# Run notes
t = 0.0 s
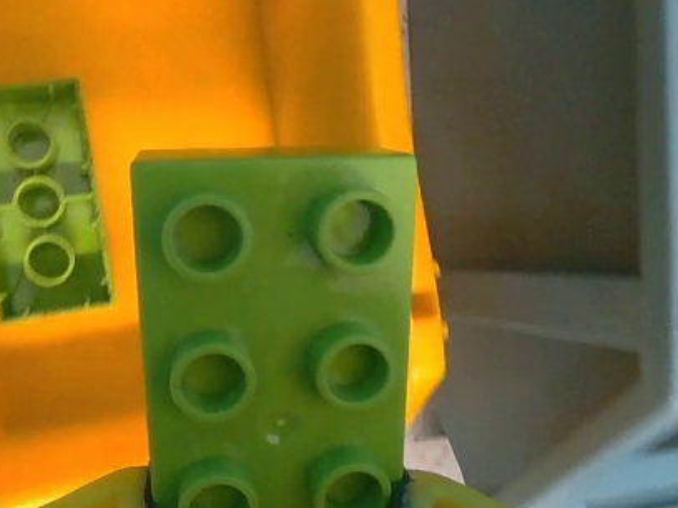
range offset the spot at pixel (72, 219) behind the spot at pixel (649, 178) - 0.04 meters
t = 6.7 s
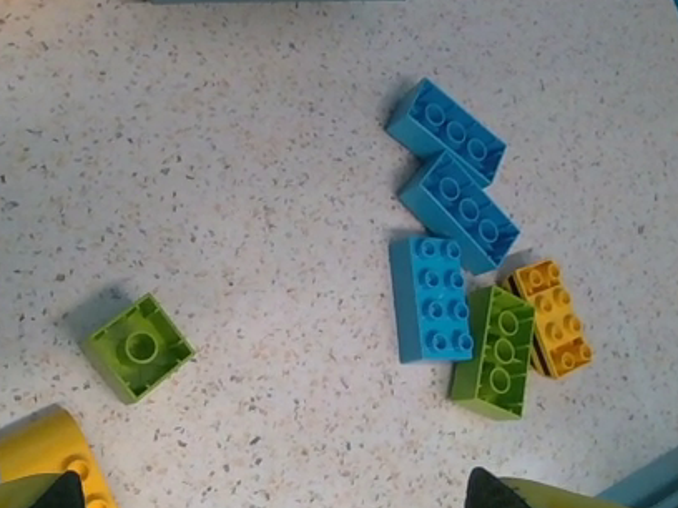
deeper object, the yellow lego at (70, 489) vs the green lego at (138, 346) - The green lego
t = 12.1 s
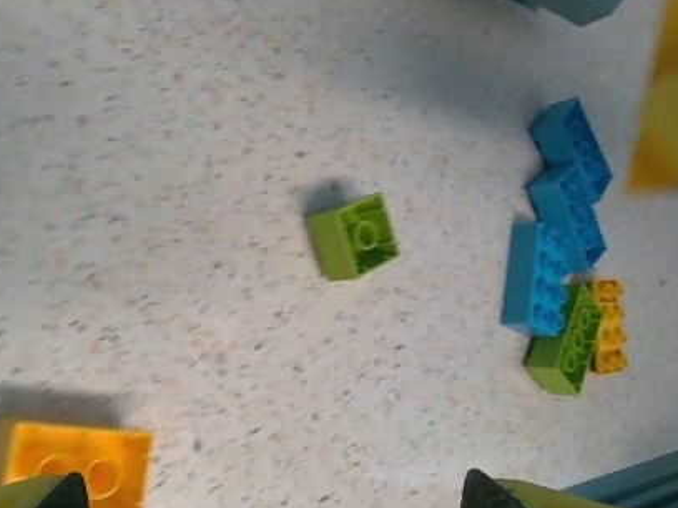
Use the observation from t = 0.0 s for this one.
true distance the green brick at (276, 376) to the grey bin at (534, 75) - 0.12 meters
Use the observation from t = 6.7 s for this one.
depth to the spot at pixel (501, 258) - 0.36 meters
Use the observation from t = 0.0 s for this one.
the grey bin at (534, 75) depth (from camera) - 0.16 meters
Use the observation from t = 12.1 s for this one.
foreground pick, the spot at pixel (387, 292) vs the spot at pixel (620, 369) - The spot at pixel (387, 292)
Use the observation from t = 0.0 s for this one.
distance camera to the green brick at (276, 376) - 0.08 meters
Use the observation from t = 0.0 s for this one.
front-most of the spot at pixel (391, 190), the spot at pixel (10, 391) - The spot at pixel (391, 190)
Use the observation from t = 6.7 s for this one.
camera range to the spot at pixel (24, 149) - 0.27 meters
